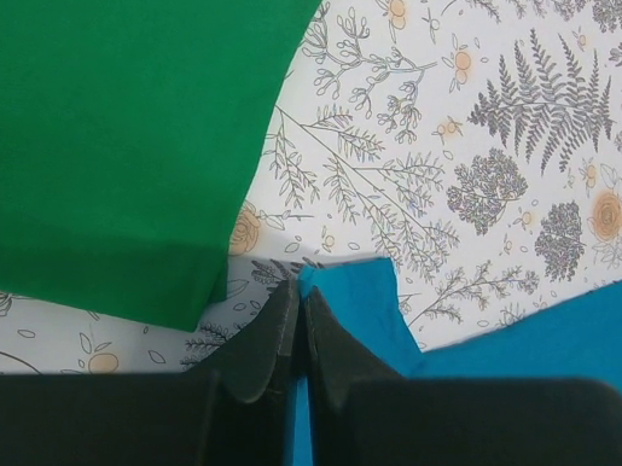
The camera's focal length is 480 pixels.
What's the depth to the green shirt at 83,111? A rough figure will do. Depth: 8 in.
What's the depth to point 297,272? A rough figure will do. Depth: 10 in.
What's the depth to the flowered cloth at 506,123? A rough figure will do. Depth: 13 in.
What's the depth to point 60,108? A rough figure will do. Depth: 7 in.
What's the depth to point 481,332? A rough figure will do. Depth: 13 in.
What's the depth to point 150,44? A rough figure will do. Depth: 8 in.
